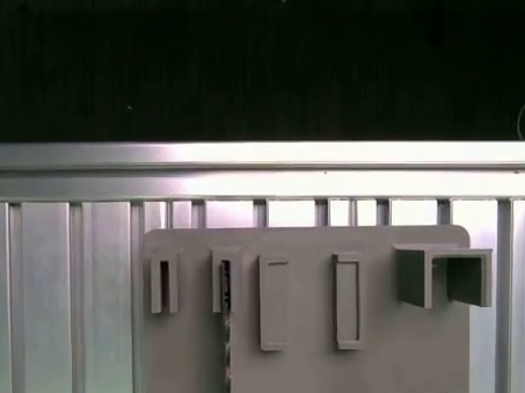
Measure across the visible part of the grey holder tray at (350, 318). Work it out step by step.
Actual size ≈ 20.6 cm
Opposite edges: (146, 371), (467, 371)
Apparent size = 467 - 146 = 321 px
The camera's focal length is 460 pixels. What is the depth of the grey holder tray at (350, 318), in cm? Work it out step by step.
Distance = focal length * actual size / apparent size = 460 * 20.6 / 321 = 29.5 cm
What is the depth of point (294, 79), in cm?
108.2
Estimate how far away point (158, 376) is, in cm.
29.4
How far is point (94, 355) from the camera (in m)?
0.299
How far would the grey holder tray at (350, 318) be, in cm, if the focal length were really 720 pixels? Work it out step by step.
Distance = focal length * actual size / apparent size = 720 * 20.6 / 321 = 46.2 cm
